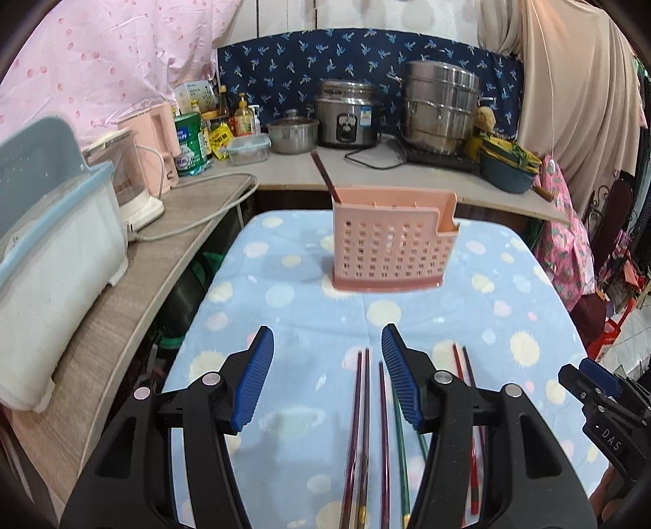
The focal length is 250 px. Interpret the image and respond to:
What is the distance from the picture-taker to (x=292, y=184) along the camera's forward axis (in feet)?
2.01

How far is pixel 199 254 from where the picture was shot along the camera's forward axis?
0.60 m

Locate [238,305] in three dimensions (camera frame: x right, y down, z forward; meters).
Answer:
(-0.135, 0.064, 0.365)

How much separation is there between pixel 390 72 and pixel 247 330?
110.3cm

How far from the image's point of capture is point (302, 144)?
2.598 feet

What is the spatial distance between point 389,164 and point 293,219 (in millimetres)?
392

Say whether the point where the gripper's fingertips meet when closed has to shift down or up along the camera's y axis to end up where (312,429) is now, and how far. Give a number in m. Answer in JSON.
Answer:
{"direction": "down", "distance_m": 0.146}

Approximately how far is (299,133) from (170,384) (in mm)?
790

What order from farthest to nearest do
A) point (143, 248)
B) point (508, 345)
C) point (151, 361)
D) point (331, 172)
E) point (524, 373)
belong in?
point (331, 172) → point (151, 361) → point (143, 248) → point (508, 345) → point (524, 373)

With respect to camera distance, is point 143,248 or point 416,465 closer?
point 416,465

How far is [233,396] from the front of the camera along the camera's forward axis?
7.0 cm

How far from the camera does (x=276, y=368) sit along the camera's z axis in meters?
0.29

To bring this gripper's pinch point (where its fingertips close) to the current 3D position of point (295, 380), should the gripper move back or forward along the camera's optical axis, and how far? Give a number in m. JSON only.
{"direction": "forward", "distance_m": 0.146}

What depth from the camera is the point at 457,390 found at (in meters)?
0.07

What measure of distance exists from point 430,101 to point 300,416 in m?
0.85

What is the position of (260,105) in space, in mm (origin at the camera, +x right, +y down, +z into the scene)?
(-321, -768, 1008)

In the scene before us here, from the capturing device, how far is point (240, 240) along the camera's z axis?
0.49 m

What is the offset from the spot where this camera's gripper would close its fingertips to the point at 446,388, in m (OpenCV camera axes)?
(0.039, 0.006, -0.063)

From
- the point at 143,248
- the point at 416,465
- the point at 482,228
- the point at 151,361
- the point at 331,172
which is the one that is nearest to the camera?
the point at 416,465

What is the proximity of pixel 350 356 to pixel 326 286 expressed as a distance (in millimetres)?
127

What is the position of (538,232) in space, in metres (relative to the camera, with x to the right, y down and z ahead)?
(0.824, -0.121, 0.710)

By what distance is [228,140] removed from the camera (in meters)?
0.84

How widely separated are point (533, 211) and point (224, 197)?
86.7 cm

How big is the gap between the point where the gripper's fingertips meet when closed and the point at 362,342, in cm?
20.2

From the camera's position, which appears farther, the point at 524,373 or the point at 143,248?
the point at 143,248

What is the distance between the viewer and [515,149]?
0.55 metres

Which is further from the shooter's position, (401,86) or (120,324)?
(401,86)
